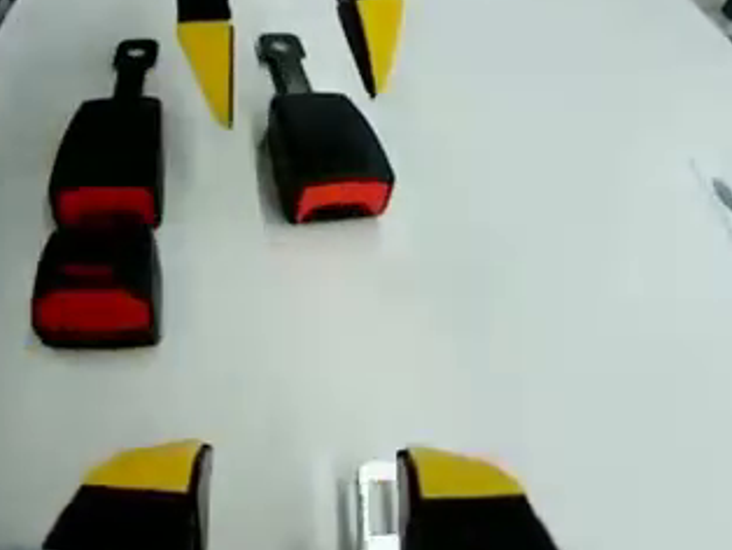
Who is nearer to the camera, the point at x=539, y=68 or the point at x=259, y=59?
The point at x=259, y=59
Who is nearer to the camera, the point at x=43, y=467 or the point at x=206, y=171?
The point at x=43, y=467
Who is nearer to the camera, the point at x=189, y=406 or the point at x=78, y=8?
The point at x=189, y=406
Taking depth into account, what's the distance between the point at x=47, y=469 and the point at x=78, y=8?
12.5 in
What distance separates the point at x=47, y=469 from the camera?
5.7 in
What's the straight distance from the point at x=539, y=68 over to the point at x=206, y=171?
11.8 in
